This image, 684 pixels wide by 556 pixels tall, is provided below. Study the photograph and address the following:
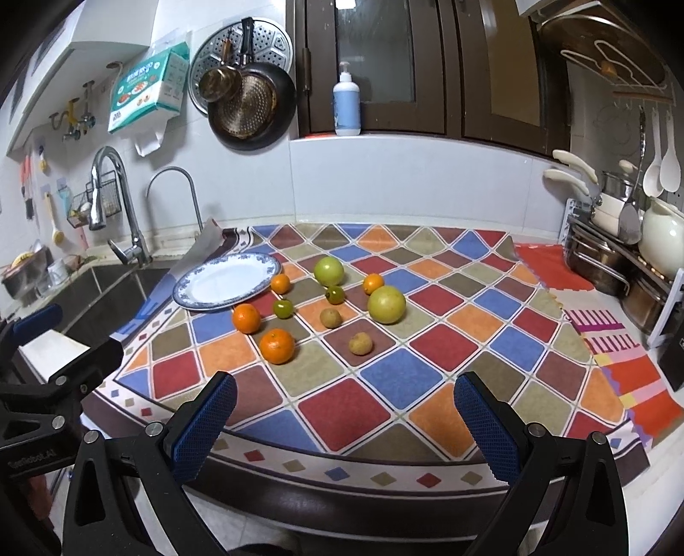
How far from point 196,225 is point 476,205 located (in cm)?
76.1

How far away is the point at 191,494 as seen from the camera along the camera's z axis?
0.153 metres

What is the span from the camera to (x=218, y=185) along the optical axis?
599 millimetres

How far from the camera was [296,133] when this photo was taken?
0.554 m

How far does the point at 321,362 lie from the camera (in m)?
0.302

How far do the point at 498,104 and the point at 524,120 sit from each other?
8.8 centimetres

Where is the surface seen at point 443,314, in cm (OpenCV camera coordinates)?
(14.5, 3.0, 37.1)

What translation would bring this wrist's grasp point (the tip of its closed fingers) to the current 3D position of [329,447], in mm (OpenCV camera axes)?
(-16, 101, 79)

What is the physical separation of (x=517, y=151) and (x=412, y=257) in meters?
0.435

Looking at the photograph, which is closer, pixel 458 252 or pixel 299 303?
pixel 299 303

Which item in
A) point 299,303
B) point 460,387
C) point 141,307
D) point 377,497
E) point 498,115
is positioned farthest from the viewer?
point 498,115

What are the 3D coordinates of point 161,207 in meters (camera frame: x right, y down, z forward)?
(-0.573, -0.270, 0.642)

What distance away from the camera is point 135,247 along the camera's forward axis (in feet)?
1.947

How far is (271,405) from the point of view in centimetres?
24.7

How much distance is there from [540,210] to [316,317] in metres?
0.627

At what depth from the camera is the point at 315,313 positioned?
383 mm

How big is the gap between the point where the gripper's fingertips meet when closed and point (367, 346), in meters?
0.177

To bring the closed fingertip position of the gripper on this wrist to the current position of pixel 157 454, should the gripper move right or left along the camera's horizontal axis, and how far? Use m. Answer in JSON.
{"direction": "left", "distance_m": 0.055}

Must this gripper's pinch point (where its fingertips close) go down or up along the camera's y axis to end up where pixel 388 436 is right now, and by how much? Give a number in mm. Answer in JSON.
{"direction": "down", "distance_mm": 95}

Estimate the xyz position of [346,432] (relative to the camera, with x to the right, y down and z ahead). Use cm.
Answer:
(0.0, 12.8, 22.1)

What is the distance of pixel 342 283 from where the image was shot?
45.4cm

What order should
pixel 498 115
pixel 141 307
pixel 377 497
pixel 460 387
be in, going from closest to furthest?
pixel 460 387 < pixel 377 497 < pixel 141 307 < pixel 498 115

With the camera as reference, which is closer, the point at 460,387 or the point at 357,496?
the point at 460,387

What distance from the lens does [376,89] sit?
50.3 centimetres

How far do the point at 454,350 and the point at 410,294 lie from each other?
0.138 meters

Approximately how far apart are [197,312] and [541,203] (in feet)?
2.678

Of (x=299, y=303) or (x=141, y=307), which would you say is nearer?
(x=299, y=303)
